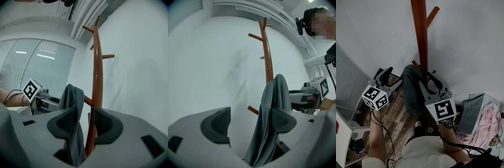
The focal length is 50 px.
Which one is deeper in the image, point (x=222, y=76) or the rack near (x=268, y=62)?
point (x=222, y=76)
What depth does the camera see point (x=227, y=90) at? Answer in inches. Number only.
13.7
Point (x=296, y=79) and point (x=226, y=69): which is further from the camera?
point (x=296, y=79)
